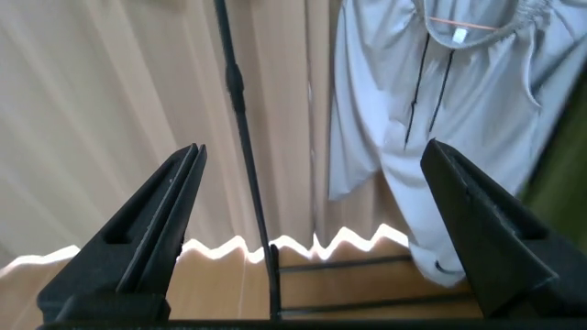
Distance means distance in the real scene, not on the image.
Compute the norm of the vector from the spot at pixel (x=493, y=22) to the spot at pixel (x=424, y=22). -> I'd say 10.7 centimeters.
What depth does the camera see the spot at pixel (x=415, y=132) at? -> Maybe 64.8 centimeters.
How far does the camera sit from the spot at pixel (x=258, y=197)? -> Maybe 79.4 centimeters.
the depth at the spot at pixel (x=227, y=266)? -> The depth is 122.4 centimeters.
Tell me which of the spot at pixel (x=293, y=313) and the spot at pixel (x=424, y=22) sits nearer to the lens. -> The spot at pixel (x=424, y=22).
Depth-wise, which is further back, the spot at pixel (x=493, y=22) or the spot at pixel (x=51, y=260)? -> The spot at pixel (x=51, y=260), I'd say.
